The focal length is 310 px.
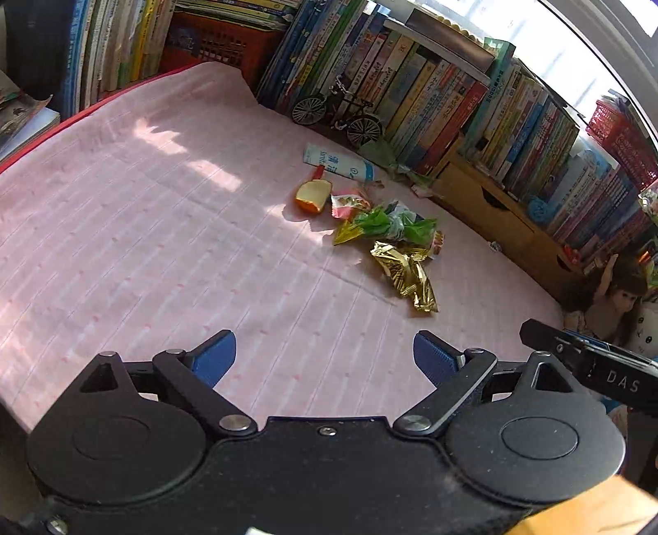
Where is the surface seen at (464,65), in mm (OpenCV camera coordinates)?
(227, -321, 399)

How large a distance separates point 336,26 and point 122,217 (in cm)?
44.9

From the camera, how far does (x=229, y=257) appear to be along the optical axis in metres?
0.303

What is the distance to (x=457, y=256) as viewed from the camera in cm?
47.4

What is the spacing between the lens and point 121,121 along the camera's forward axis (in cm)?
31.9

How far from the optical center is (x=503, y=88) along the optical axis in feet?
1.426

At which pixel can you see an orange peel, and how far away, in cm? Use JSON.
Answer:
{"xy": [313, 196], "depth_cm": 38.9}

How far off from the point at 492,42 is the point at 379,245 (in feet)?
1.618

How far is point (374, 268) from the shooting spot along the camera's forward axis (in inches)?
14.69

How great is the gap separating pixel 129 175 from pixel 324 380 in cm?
31.8

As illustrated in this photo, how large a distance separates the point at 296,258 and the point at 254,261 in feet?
0.159

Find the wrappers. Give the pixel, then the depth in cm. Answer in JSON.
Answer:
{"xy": [374, 222], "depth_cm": 36.9}

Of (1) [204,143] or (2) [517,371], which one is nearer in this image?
(2) [517,371]

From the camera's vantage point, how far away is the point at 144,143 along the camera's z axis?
1.118ft

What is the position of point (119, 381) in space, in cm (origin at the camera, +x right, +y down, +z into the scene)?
(-5.8, 3.4, 6.7)

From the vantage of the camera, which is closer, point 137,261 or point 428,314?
point 137,261

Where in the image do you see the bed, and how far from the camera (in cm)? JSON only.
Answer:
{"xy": [165, 231], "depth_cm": 28.6}

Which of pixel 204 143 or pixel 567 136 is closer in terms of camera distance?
pixel 204 143

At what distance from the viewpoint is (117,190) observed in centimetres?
28.5

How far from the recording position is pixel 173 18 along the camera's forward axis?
0.398m
